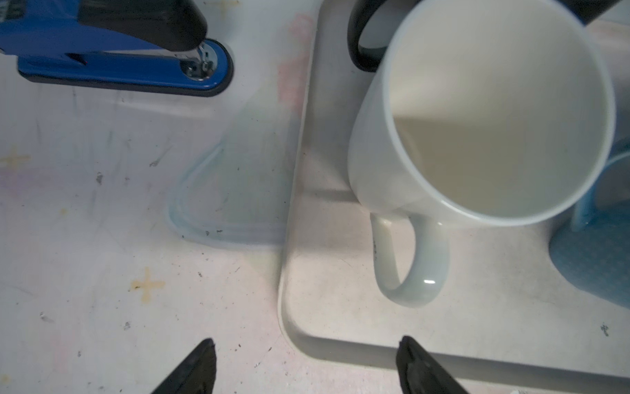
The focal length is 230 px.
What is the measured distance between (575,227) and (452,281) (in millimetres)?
92

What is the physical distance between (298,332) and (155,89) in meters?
0.20

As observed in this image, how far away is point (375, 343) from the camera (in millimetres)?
167

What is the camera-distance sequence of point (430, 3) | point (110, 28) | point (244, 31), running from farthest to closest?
point (244, 31) > point (110, 28) > point (430, 3)

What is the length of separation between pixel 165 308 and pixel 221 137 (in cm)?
12.6

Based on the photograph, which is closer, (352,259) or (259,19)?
(352,259)

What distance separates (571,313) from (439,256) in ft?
0.63

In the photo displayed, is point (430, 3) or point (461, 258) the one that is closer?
point (430, 3)

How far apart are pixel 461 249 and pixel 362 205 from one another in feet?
0.27

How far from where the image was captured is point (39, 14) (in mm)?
133

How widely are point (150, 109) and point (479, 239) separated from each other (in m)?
0.27

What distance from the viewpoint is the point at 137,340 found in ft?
0.52

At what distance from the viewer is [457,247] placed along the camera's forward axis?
182 millimetres

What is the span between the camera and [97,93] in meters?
0.18

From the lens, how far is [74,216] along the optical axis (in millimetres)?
165

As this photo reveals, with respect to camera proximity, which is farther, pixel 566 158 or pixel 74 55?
pixel 74 55

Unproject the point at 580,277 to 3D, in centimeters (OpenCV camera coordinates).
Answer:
(19.3, 5.4, 17.3)

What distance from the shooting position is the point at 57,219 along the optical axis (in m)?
0.16

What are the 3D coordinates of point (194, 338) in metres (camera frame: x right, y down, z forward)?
(-0.088, 0.096, 0.160)

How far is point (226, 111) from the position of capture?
0.602 ft

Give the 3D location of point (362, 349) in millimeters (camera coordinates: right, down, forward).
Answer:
(35, 105, 166)

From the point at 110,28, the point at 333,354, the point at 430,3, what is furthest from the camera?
the point at 333,354

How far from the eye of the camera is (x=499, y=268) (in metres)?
0.18
